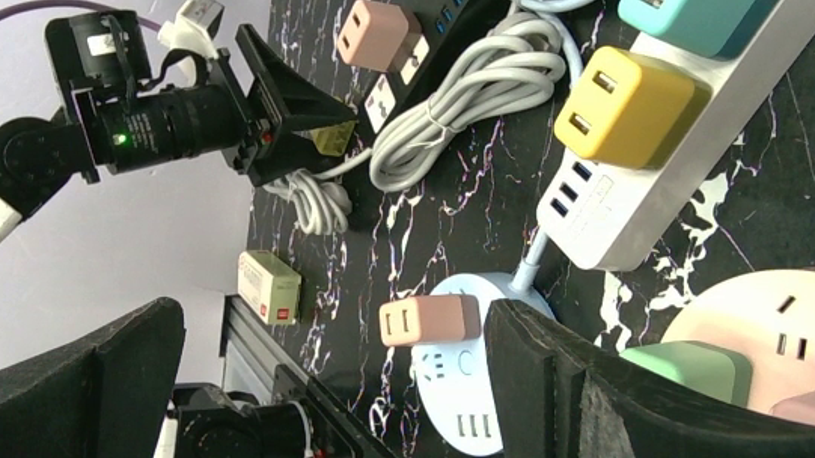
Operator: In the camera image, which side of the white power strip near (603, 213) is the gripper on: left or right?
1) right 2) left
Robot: 2
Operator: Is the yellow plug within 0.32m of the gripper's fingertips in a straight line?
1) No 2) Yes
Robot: 2
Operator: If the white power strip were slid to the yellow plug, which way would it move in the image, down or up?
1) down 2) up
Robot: 2
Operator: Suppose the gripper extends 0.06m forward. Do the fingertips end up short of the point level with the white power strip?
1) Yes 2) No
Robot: 1
